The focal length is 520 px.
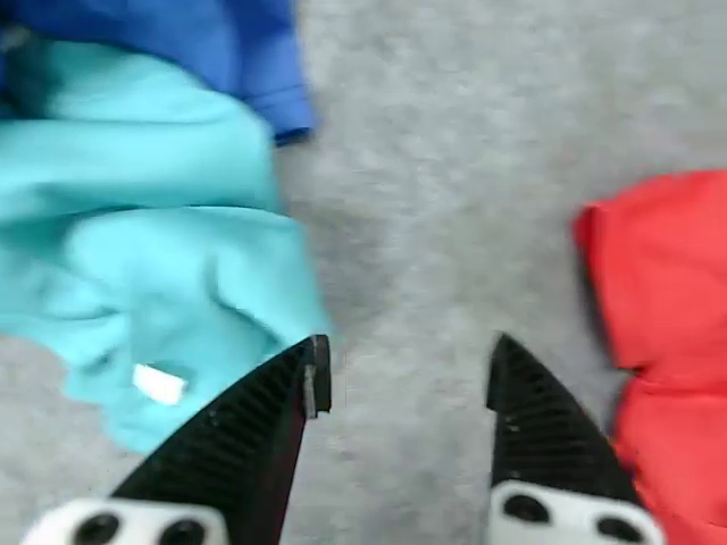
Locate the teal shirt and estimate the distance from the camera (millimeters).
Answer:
(149, 285), 182 millimeters

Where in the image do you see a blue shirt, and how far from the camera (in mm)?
[217,47], 205 mm

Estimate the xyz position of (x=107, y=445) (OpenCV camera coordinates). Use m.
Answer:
(-0.110, 0.082, 0.236)

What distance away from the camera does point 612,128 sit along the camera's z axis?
23.8cm

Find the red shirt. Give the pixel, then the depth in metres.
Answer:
(659,319), 0.254 metres

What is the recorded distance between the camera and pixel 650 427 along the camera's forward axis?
10.26 inches

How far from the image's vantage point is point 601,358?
258mm

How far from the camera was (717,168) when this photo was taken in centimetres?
24.7

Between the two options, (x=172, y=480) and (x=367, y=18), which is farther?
(x=367, y=18)

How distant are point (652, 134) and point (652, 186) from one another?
0.95 inches

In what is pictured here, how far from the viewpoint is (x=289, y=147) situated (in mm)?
225

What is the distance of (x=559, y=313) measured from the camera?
9.90 inches

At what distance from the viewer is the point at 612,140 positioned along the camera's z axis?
23.9 cm

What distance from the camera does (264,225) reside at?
0.185 metres

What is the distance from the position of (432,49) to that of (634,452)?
22.0cm

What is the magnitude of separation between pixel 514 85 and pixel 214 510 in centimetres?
21.3

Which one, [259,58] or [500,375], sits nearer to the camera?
[500,375]

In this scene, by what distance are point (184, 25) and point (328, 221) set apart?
9.7 cm

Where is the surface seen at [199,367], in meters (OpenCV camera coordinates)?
(-0.055, 0.037, 0.189)
